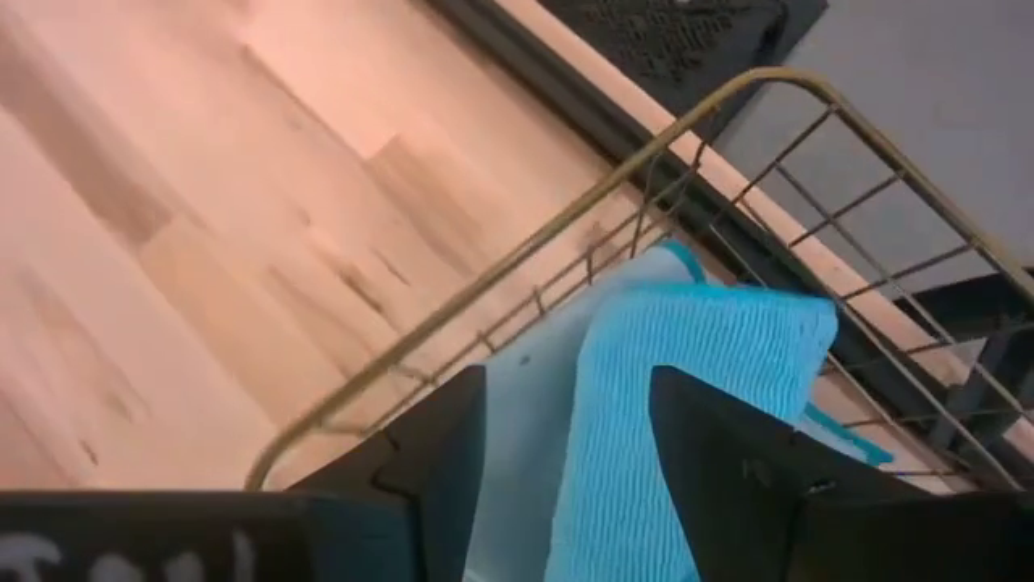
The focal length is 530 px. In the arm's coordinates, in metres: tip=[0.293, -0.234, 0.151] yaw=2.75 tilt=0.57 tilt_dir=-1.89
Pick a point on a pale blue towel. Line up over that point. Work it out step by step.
Pale blue towel: at (514, 424)
Spot straight below the gripper: (559, 392)
Gap right in the image ≈ -0.016 m
Gap up in the image ≈ -0.011 m
Image right, in the arm's axes = (cos(yaw), sin(yaw)) = (cos(2.75), sin(2.75)) = (-0.924, 0.382)
Image up, in the arm's axes = (-sin(yaw), cos(yaw)) = (-0.382, -0.924)
Move = gap right × image right + gap up × image up = -0.016 × (-0.924, 0.382) + (-0.011) × (-0.382, -0.924) = (0.019, 0.004) m
Goal = tip + move = (0.293, -0.234) + (0.019, 0.004) = (0.312, -0.230) m
Distance to move = √(0.019² + 0.004²) = 0.019 m
Lined up to begin with (within 0.02 m)? 0.019 < 0.02, so yes
